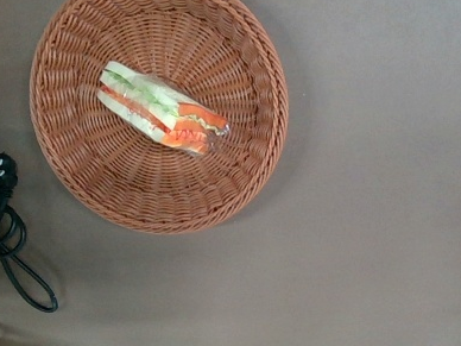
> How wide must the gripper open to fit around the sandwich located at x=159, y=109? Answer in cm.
approx. 5.3 cm
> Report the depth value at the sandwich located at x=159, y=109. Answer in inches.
approx. 18.0 in
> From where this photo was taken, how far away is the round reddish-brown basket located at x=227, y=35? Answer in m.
approx. 0.525 m
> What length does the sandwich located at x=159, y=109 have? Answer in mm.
approx. 144 mm
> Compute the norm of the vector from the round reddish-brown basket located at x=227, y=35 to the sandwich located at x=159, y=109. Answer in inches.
approx. 5.4 in
